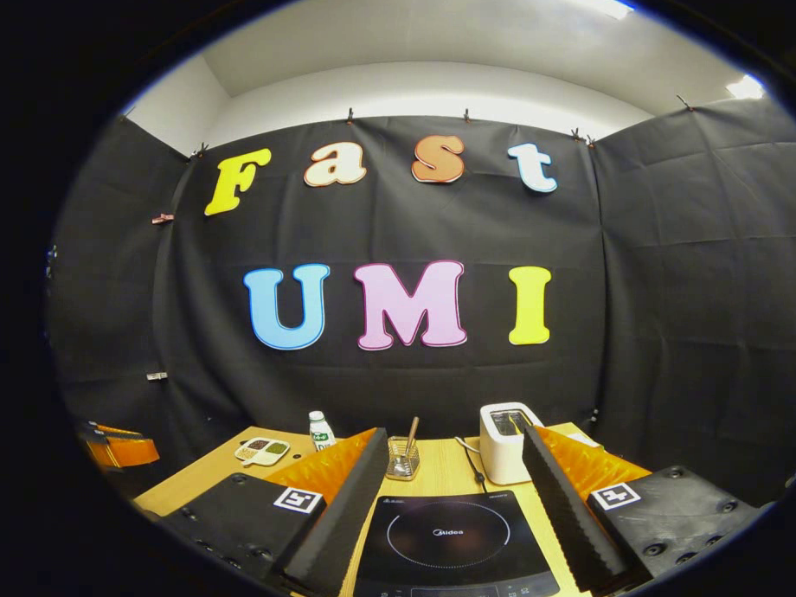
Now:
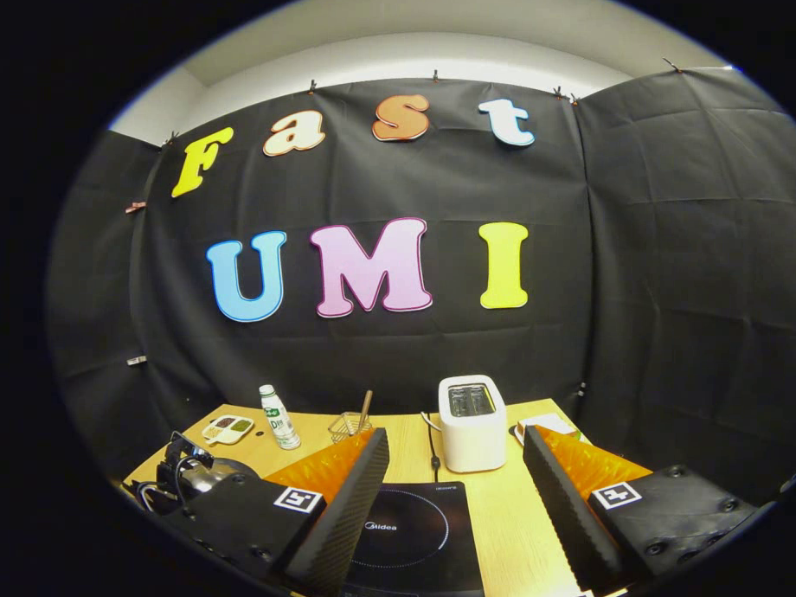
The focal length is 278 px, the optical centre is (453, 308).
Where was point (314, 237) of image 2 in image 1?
[358, 273]
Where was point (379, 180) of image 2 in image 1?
[419, 221]
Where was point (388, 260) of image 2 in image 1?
[427, 300]
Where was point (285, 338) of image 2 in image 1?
[323, 367]
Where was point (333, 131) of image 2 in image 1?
[374, 167]
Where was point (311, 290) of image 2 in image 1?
[353, 323]
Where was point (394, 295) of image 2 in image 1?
[432, 332]
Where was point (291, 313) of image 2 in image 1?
[331, 344]
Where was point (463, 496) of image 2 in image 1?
[515, 502]
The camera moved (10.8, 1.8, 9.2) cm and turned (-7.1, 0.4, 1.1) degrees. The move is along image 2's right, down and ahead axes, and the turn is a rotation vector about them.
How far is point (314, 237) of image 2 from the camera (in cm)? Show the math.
Same point in image 1: (358, 273)
Lens distortion: too large to triangulate
Estimated depth ≈ 77.8 cm
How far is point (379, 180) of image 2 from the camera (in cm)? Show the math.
Same point in image 1: (419, 221)
Lens distortion: too large to triangulate
Estimated depth ≈ 78.8 cm
